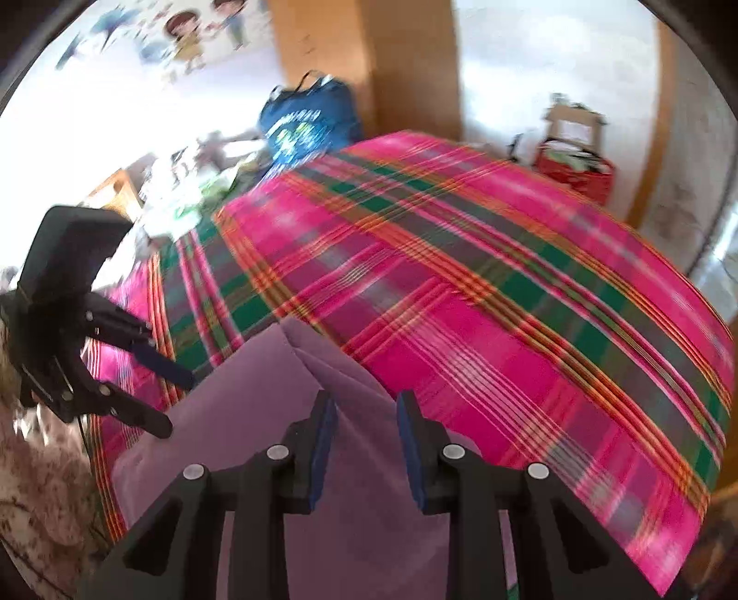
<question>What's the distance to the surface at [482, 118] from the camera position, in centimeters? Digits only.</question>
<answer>105.9</answer>
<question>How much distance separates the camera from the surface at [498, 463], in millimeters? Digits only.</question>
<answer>146</answer>
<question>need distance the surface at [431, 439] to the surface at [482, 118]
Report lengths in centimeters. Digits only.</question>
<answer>154.2</answer>
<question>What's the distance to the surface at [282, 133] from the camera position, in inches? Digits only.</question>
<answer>26.9</answer>
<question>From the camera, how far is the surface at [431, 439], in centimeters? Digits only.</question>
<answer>7.4</answer>
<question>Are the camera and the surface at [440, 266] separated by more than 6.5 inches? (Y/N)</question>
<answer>Y.</answer>
